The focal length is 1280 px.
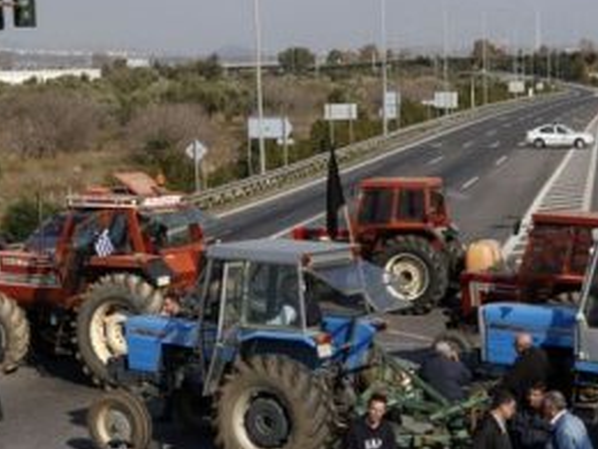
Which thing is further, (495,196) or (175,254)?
(495,196)

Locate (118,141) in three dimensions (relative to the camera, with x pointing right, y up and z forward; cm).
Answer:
(-909, 420, 6599)

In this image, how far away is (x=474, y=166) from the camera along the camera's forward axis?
49972 millimetres

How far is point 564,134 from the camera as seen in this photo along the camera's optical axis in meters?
58.8

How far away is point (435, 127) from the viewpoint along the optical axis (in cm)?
7218

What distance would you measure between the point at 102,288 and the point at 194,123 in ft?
167

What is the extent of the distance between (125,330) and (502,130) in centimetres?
5946

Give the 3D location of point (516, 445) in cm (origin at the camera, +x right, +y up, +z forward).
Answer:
(171, -174, 1000)

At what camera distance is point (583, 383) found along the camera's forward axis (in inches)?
494

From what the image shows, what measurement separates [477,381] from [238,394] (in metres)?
3.01

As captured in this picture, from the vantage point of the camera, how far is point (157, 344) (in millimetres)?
13261

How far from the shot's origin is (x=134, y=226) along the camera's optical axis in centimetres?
1690

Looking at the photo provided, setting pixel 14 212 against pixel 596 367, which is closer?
pixel 596 367

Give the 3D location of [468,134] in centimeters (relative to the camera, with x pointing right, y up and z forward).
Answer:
(904, 480, 6799)

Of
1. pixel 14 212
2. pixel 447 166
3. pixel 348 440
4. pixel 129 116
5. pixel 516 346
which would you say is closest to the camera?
pixel 348 440

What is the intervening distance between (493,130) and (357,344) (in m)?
60.2

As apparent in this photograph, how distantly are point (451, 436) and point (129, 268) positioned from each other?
19.9ft

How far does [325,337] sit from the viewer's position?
1207 cm

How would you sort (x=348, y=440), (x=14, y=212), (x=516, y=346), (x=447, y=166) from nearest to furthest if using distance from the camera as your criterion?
(x=348, y=440), (x=516, y=346), (x=14, y=212), (x=447, y=166)

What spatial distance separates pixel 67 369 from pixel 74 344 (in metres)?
0.63

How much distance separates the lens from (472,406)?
470 inches

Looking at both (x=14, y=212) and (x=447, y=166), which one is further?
(x=447, y=166)

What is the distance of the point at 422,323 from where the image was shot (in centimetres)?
2006
